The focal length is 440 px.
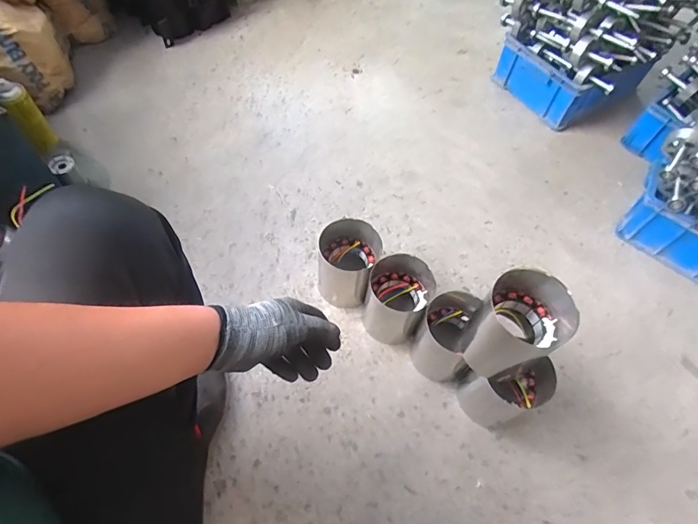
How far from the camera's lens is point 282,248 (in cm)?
98.1

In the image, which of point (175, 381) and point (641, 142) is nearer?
point (175, 381)

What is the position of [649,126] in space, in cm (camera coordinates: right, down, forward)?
(81.3, -36.8, 117.7)

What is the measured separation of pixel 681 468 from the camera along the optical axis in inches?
31.27

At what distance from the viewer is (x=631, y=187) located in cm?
115.7

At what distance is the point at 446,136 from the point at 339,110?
1.007ft

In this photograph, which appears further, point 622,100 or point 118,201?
point 622,100

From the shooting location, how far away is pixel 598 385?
0.874m

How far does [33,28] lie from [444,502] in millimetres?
1365

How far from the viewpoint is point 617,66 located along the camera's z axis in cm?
114.9

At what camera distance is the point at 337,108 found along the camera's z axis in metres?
1.224

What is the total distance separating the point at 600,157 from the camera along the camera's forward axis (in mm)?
1216

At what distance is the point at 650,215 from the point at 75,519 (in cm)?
115.0

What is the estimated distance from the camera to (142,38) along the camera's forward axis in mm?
1297

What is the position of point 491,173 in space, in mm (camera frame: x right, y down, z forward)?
(375, -233, 1142)

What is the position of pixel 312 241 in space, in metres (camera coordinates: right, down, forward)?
(-0.084, -0.048, 1.004)

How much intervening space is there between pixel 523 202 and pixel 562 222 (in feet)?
0.340

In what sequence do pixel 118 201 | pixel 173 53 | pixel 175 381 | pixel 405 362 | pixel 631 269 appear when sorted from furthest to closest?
pixel 173 53 > pixel 631 269 > pixel 405 362 > pixel 118 201 > pixel 175 381

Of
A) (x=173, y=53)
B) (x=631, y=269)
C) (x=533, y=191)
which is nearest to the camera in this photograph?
(x=631, y=269)

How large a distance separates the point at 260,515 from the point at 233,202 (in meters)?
0.648

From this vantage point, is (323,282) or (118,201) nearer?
(118,201)

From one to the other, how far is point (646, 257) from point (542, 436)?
0.540 m

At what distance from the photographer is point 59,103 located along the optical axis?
3.701 ft
